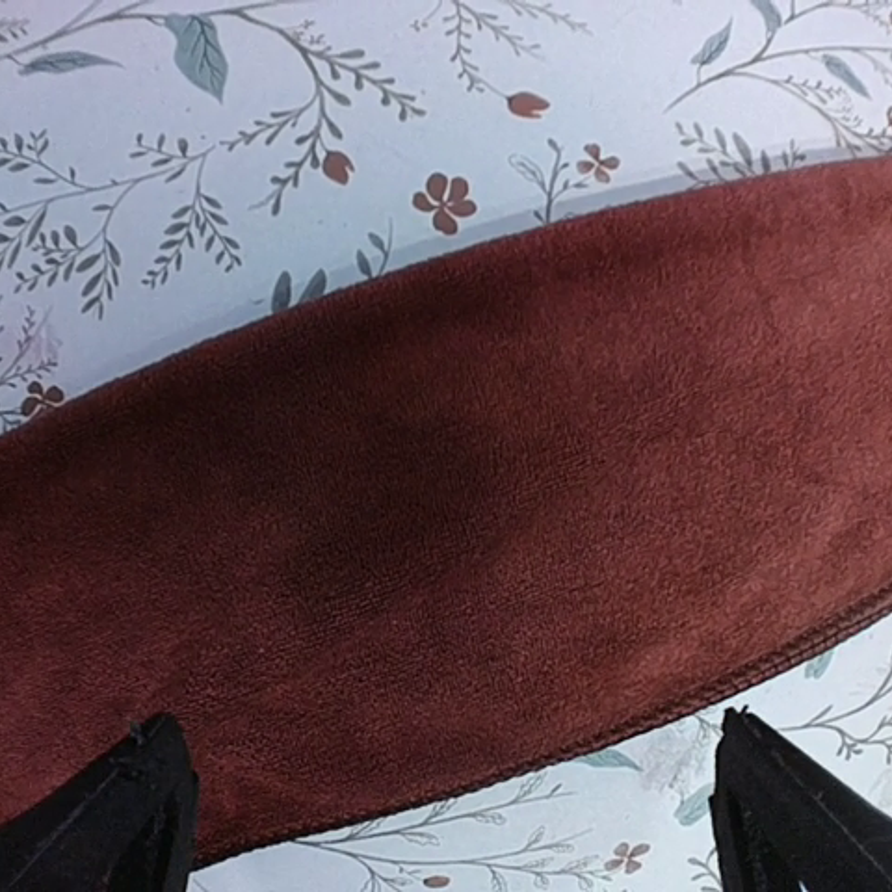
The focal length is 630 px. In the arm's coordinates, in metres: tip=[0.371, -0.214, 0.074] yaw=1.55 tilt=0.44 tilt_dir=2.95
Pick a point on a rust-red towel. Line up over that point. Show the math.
Rust-red towel: pixel (439, 530)
Going straight down, the gripper lands at: (434, 634)
Gap right in the image ~ 0.001 m
Gap up in the image ~ 0.028 m
Image right, in the arm's axes = (cos(yaw), sin(yaw)) = (cos(1.55), sin(1.55)) = (0.021, 1.000)
Image up, in the arm's axes = (-sin(yaw), cos(yaw)) = (-1.000, 0.021)
Move = gap right * image right + gap up * image up = 0.001 * (0.021, 1.000) + 0.028 * (-1.000, 0.021) = (-0.028, 0.002) m
New position = tip + move = (0.371, -0.214) + (-0.028, 0.002) = (0.343, -0.212) m
Distance to move = sqrt((-0.028)**2 + 0.002**2) = 0.028 m
Lined up before moving (within 0.02 m)? 0.028 >= 0.02, so no
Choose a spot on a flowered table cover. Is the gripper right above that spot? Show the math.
Flowered table cover: pixel (142, 177)
Going straight down, the gripper lands at: (434, 634)
Gap right in the image ~ -0.084 m
Gap up in the image ~ 0.126 m
Image right, in the arm's axes = (cos(yaw), sin(yaw)) = (cos(1.55), sin(1.55)) = (0.021, 1.000)
Image up, in the arm's axes = (-sin(yaw), cos(yaw)) = (-1.000, 0.021)
Move = gap right * image right + gap up * image up = -0.084 * (0.021, 1.000) + 0.126 * (-1.000, 0.021) = (-0.128, -0.081) m
New position = tip + move = (0.371, -0.214) + (-0.128, -0.081) = (0.243, -0.295) m
Distance to move = sqrt((-0.128)**2 + (-0.081)**2) = 0.151 m
Lined up (within 0.02 m)? 0.151 >= 0.02, so no
